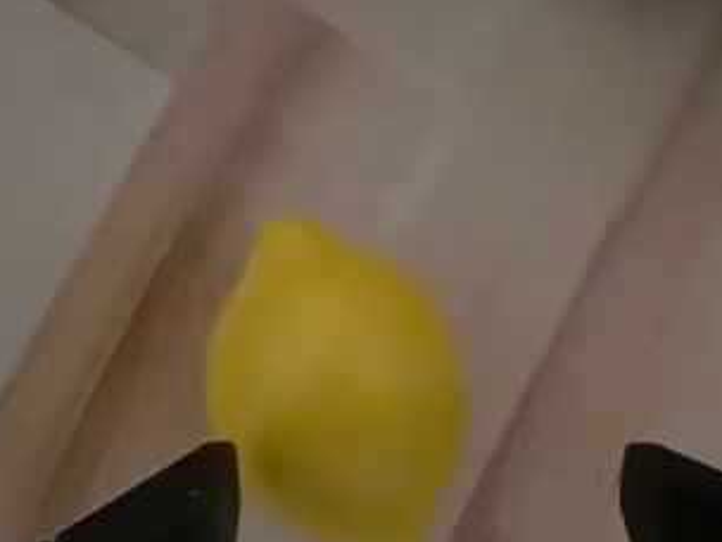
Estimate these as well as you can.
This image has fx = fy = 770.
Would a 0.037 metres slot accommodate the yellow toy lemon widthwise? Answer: no
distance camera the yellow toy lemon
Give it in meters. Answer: 0.147 metres
